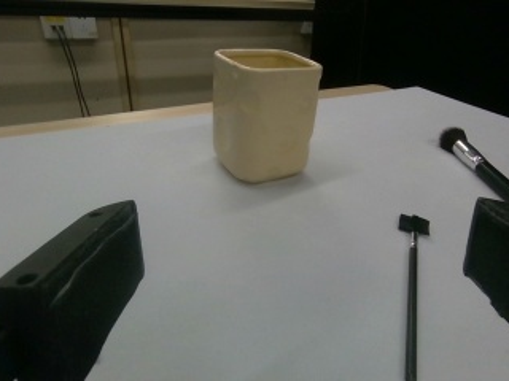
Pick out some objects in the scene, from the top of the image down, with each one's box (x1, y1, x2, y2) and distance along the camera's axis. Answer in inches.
white power outlet: [40, 16, 97, 40], 47.6 in
beige ceramic cup: [213, 49, 321, 183], 11.1 in
black makeup brush: [398, 214, 429, 381], 11.5 in

